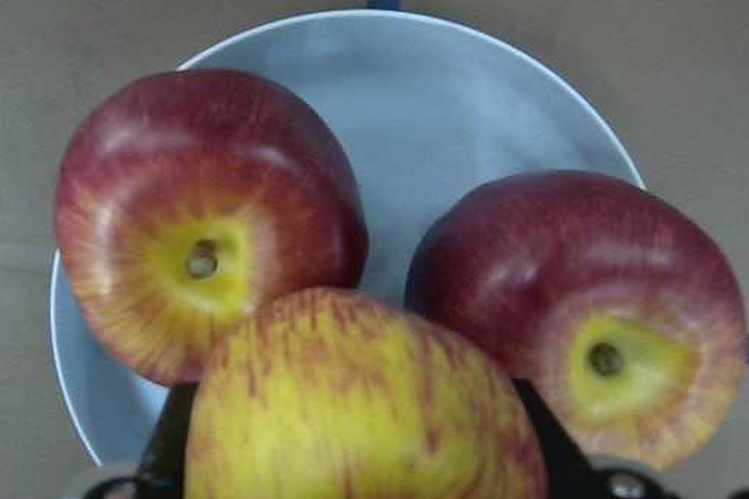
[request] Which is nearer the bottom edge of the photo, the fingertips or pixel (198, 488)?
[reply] Pixel (198, 488).
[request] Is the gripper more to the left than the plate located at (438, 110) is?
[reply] Yes.
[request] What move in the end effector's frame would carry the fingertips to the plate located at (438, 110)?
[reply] 1.1 inches to the right / 2.7 inches up / 2.1 inches forward.
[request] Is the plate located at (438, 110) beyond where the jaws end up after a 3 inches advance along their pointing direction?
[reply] No.
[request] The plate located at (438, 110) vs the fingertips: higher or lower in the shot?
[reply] Higher.
